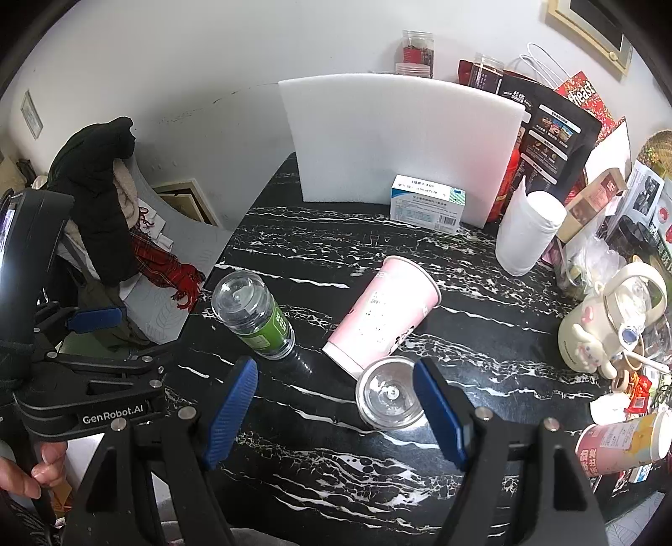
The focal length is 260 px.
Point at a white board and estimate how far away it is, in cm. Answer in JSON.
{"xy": [360, 129], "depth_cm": 35.1}
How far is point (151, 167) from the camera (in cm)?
81.0
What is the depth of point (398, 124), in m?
0.322
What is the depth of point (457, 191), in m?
0.370
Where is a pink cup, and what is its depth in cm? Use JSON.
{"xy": [402, 292], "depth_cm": 28.2}
